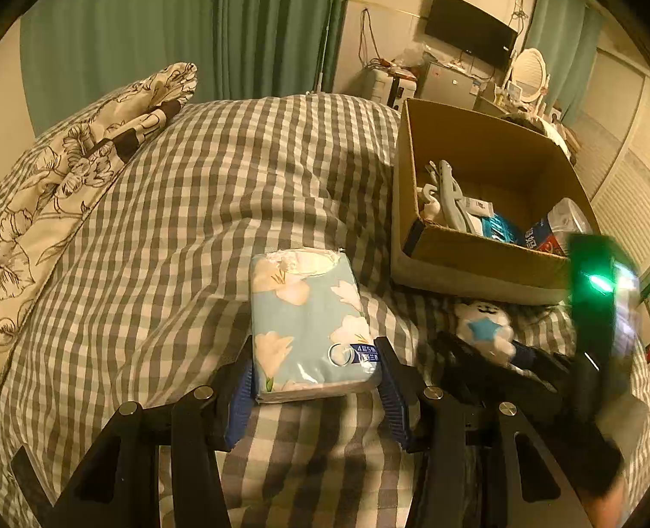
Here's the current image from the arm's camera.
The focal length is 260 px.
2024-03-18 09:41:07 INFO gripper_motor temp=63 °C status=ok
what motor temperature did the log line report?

63 °C

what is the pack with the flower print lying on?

it's lying on the checkered bedding, between the gripper's jaws.

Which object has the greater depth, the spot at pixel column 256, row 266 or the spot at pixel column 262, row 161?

The spot at pixel column 262, row 161

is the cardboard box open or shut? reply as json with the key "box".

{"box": "open"}

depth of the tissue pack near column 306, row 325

0.108 m

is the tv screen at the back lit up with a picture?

no, it's dark

